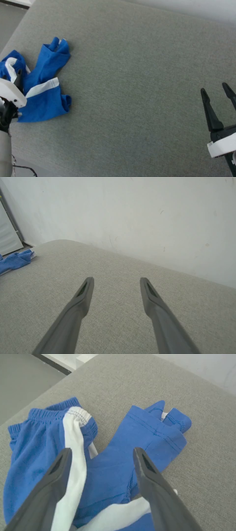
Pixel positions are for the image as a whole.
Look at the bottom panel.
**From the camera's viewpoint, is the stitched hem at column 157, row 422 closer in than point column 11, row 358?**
Yep

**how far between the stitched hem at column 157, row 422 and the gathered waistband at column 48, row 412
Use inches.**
Looks like 5.7 in.

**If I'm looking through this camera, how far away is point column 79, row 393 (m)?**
Point column 79, row 393 sits about 0.290 m away.

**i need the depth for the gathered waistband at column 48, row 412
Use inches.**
Roughly 7.4 in from the viewpoint.

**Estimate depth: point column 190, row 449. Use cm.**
Somewhere near 25.0 cm.

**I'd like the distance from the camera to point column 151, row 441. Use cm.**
Somewhere near 20.5 cm.

